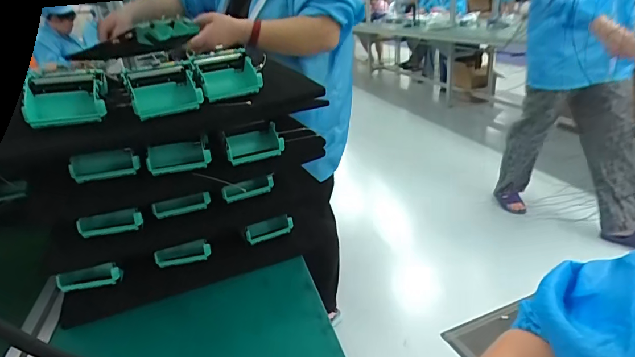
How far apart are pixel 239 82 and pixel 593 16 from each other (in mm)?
1632

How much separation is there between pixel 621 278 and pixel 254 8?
3.357 ft

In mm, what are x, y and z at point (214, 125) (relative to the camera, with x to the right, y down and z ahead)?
(-122, -63, 464)

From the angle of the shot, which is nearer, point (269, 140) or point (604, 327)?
point (604, 327)

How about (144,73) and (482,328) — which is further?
(482,328)

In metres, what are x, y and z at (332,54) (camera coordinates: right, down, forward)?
(0.040, -0.342, 1.082)

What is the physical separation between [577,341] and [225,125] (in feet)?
1.289

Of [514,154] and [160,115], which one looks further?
[514,154]

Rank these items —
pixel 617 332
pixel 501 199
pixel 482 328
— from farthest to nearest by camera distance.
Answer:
pixel 501 199, pixel 482 328, pixel 617 332

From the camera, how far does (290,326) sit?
43.4 centimetres

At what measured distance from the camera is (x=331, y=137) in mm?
1261

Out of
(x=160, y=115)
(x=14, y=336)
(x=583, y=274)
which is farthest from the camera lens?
(x=160, y=115)

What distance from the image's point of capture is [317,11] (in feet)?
3.333

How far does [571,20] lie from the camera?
4.989 ft

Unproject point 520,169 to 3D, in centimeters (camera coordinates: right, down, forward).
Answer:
(115.5, -5.0, 224.2)

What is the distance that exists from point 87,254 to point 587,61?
76.89 inches

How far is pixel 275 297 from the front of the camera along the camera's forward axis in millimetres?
470

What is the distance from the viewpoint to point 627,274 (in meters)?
0.268

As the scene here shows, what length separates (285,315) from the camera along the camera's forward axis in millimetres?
445

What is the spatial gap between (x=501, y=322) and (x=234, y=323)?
1.276 m

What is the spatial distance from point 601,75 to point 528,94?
35.0 cm

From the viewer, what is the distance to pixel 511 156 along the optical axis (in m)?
2.228

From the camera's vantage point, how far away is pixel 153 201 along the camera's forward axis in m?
0.473
